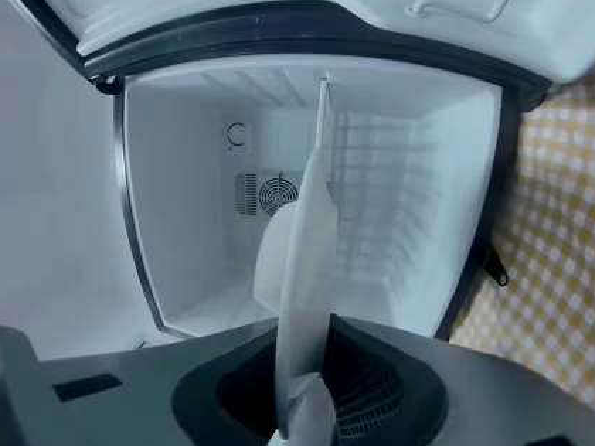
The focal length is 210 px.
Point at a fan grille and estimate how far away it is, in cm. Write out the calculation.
Position in the image: (276, 190)
Opposite edges: (259, 204), (290, 184)
Span in pixels = sqrt((290 - 259)**2 + (204 - 184)**2) = 37 px
Physical span ~ 7.6 cm
Distance from the camera = focal length * physical span / span in pixels = 210 * 7.6 / 37 = 43.1 cm
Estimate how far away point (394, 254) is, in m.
0.417
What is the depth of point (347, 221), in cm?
41.9
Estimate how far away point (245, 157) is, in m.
0.406
